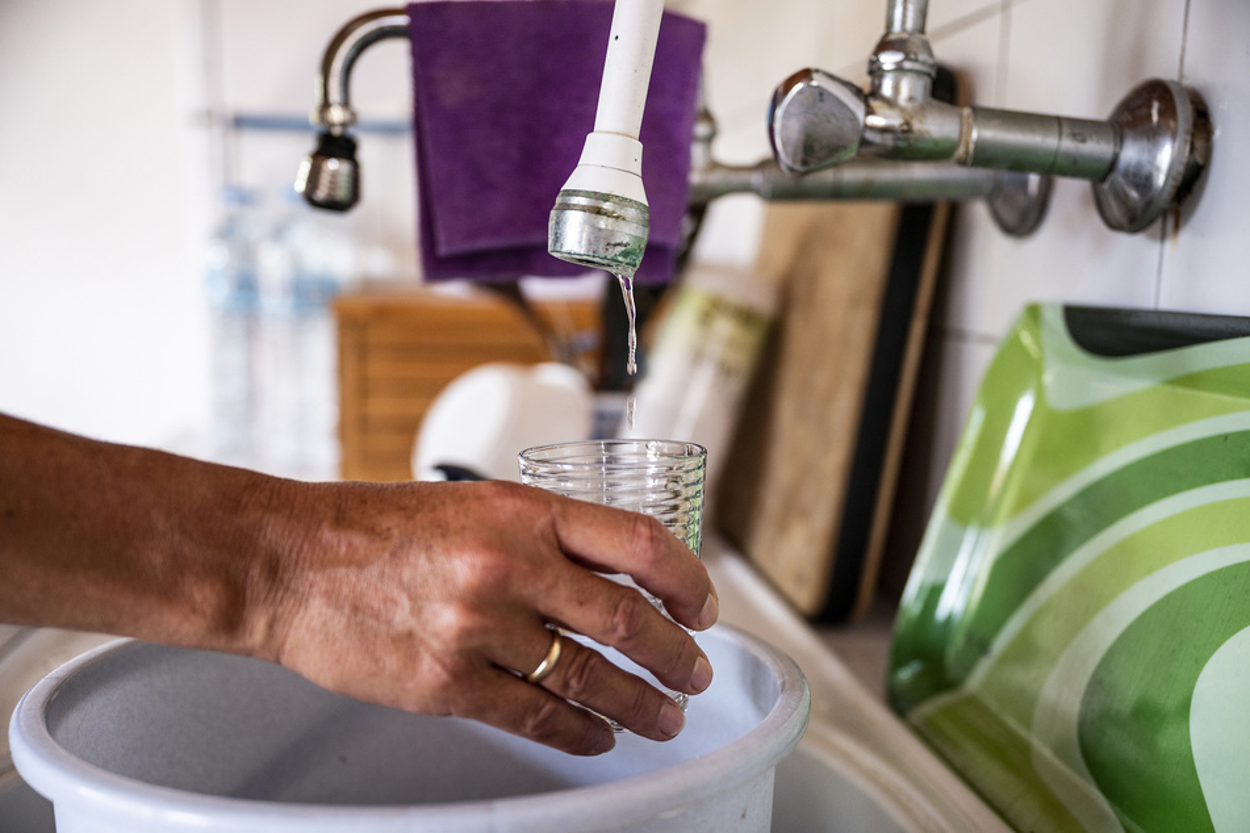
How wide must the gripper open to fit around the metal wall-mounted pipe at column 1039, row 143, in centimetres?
Roughly 2.6 cm.

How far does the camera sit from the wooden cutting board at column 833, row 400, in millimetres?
Roughly 760 mm.

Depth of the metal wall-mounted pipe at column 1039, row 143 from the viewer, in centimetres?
Roughly 54.8 cm.

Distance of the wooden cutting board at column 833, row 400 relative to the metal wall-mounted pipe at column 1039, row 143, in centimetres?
Roughly 24.4 cm.

